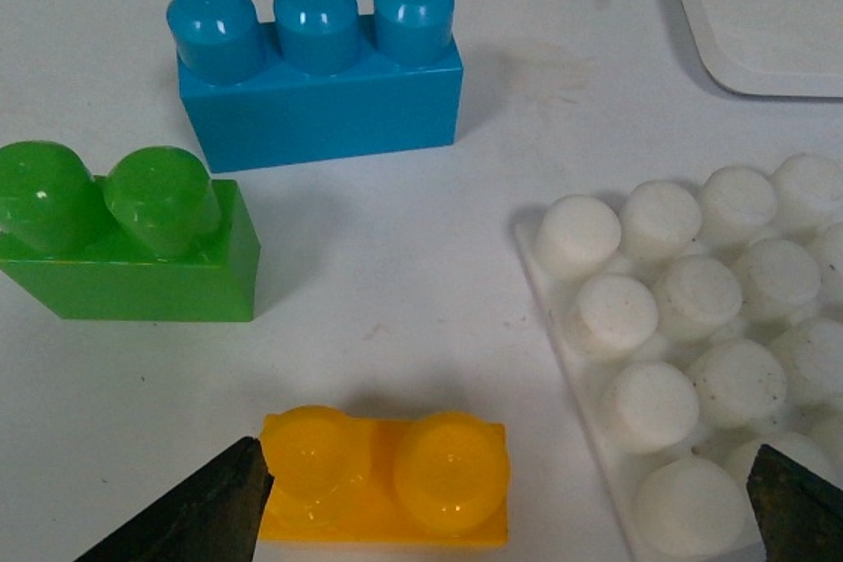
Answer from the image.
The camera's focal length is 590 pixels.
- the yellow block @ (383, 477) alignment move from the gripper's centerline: 0.025 m to the left and 0.029 m down
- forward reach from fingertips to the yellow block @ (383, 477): 0.027 m
